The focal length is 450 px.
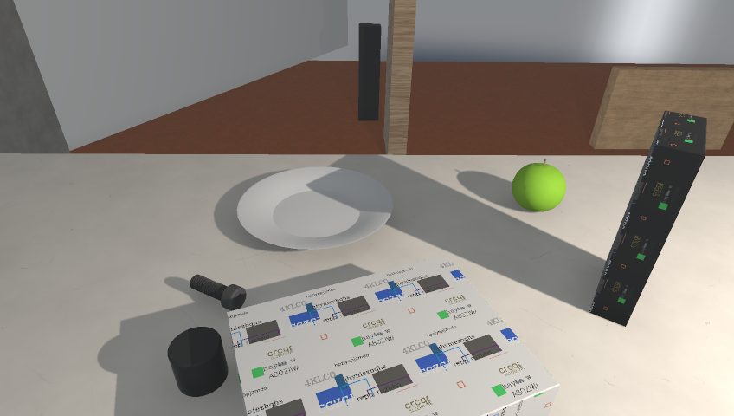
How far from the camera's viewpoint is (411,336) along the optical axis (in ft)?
1.145

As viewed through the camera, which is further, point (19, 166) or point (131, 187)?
point (19, 166)

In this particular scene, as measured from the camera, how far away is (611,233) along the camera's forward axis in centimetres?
57.5

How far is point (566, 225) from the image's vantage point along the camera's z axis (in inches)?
23.16

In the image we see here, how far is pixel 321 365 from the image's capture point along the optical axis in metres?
0.325

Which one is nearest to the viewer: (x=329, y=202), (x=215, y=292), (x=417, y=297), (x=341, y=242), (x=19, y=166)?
(x=417, y=297)

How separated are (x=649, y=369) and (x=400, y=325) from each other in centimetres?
23.4

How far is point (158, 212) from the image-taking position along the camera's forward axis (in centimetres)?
59.9

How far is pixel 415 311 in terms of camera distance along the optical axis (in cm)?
37.2

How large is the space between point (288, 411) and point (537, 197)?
421 millimetres

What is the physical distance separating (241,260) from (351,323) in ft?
0.688

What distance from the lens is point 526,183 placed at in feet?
1.920

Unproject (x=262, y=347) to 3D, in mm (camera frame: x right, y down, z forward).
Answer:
(-79, 105, 338)

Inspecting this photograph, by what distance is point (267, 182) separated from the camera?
638mm

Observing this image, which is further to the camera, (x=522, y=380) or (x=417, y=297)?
(x=417, y=297)

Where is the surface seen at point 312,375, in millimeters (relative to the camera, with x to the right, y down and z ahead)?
(-38, 119, 318)

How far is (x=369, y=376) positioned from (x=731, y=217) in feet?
1.921
